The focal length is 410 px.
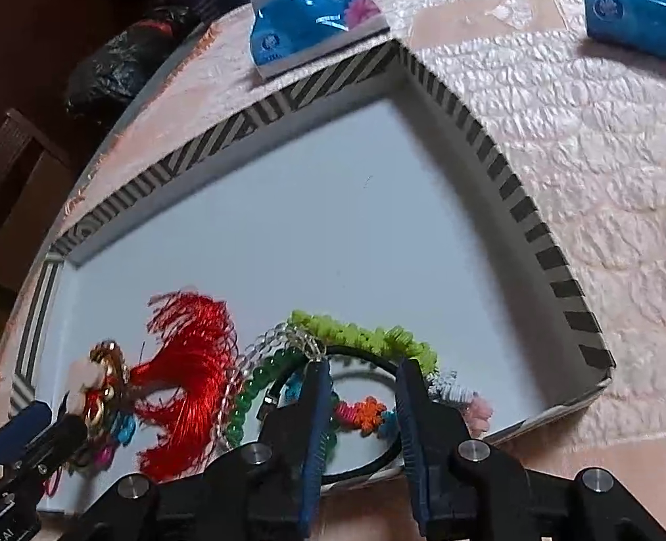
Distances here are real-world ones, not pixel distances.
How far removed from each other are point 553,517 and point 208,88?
1.615 feet

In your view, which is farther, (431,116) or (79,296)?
(79,296)

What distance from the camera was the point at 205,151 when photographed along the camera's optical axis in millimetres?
271

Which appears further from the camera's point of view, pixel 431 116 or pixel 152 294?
pixel 152 294

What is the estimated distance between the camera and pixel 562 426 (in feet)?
0.382

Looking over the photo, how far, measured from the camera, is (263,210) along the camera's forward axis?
24.3cm

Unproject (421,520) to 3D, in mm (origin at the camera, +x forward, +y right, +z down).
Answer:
(66, 16, 48)

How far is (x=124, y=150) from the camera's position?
0.446 meters

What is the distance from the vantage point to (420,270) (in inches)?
6.84

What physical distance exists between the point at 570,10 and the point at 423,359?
1.051 feet

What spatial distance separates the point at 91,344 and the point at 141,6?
129.5 centimetres

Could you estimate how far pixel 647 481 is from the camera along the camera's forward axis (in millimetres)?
91

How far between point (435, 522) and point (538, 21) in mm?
347

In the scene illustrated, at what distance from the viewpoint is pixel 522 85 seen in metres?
0.217

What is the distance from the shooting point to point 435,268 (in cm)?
17.1

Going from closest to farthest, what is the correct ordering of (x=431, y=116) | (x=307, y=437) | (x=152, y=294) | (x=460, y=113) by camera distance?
(x=307, y=437) < (x=460, y=113) < (x=431, y=116) < (x=152, y=294)

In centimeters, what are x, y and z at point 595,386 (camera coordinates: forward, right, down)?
(11.0, 8.7, 3.9)

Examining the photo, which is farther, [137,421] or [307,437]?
[137,421]

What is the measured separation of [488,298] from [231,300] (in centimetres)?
13.1

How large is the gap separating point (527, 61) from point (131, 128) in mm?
487

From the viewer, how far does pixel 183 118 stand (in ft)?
1.345

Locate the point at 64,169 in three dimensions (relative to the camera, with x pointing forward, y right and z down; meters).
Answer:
(0.780, -0.634, -0.235)

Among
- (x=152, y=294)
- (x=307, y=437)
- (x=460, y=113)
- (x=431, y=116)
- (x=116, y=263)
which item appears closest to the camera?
(x=307, y=437)
